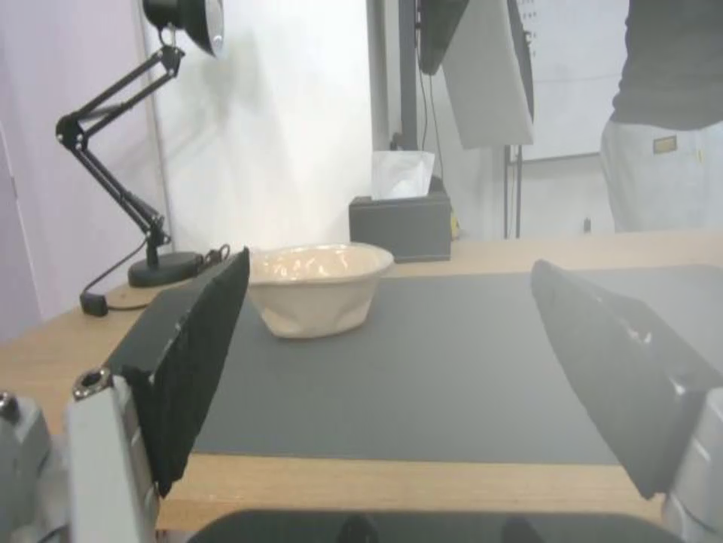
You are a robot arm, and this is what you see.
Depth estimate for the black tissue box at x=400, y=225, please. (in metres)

~0.716 m

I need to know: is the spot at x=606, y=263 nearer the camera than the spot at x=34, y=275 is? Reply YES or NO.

YES

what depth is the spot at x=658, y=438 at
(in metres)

~0.078 m

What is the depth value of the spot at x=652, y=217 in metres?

~1.043 m

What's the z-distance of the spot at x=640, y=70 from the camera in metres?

~1.049 m

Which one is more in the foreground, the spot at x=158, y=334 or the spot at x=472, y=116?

the spot at x=158, y=334

